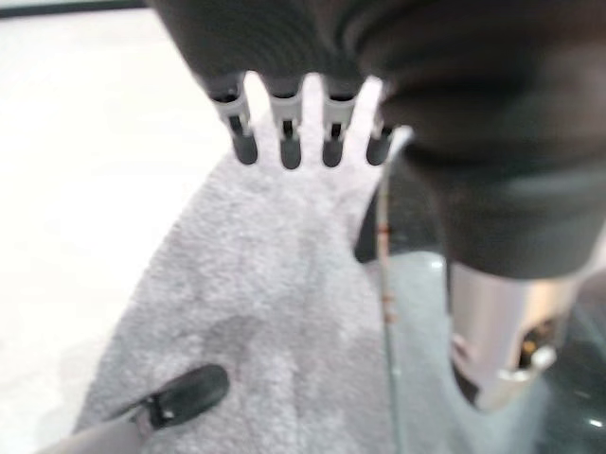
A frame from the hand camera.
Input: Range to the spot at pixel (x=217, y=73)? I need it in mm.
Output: 83 mm
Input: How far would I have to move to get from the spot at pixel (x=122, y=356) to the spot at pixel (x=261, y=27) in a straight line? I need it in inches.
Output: 23.4 in
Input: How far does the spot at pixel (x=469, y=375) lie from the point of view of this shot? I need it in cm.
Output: 6.0 cm
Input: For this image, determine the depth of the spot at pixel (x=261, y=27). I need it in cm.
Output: 6.2 cm
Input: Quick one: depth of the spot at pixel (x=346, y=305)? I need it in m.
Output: 0.613 m
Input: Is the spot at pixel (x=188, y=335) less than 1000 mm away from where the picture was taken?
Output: Yes
